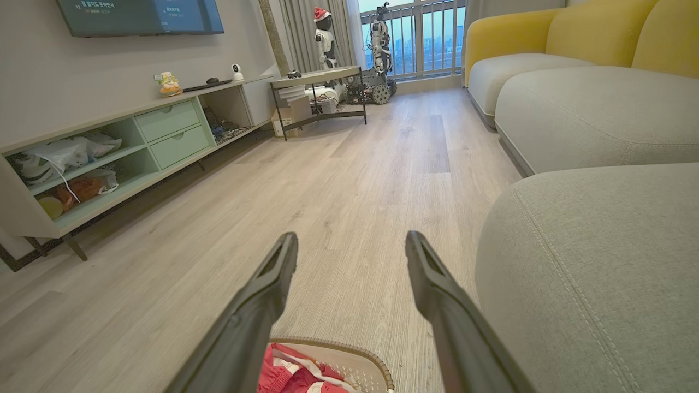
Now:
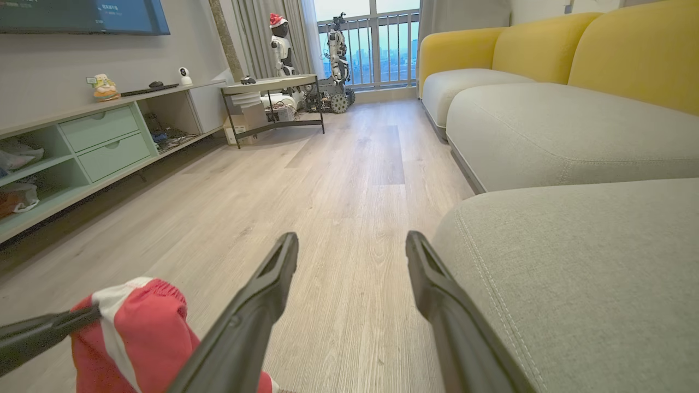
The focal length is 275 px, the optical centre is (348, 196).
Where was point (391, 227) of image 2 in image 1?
[437, 213]
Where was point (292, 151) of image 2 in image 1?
[336, 142]
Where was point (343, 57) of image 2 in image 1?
[386, 47]
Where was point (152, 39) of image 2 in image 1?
[208, 38]
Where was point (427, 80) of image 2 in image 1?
[474, 67]
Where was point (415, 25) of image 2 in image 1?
[461, 11]
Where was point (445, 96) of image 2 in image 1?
[494, 83]
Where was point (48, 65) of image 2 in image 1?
[122, 64]
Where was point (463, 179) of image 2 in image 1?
[513, 167]
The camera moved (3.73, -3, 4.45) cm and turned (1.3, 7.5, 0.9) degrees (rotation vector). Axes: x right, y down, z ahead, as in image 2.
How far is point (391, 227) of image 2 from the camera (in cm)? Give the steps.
Same point in image 1: (437, 213)
Lens distortion: small
Corrected for the turn = (437, 213) rotated by (-1.3, -7.5, -0.9) degrees = (399, 218)
Shift in y = 218 - 227 = -9 px, too small to triangulate
Depth: about 101.9 cm
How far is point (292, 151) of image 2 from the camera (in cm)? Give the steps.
Same point in image 1: (336, 142)
Lens distortion: small
Corrected for the turn = (336, 142) rotated by (-1.3, -7.5, -0.9) degrees = (299, 148)
Shift in x = 299 - 292 = 7 px, too small to triangulate
Depth: about 200.4 cm
